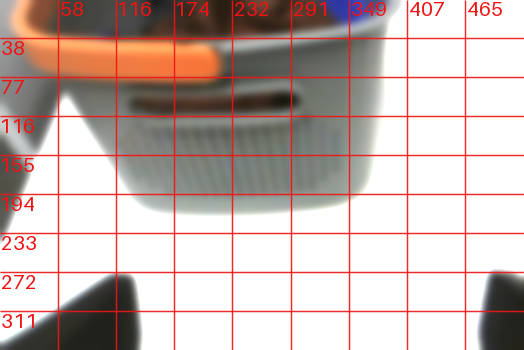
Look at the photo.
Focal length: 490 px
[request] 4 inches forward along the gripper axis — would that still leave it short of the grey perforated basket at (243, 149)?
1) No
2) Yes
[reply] 2) Yes
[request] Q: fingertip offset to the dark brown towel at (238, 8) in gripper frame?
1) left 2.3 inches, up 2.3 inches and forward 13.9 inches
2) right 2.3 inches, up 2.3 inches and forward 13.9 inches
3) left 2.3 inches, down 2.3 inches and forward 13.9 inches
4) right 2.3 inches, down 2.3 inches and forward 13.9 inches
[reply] 1) left 2.3 inches, up 2.3 inches and forward 13.9 inches
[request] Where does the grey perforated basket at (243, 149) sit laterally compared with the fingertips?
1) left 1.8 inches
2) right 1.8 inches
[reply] 1) left 1.8 inches
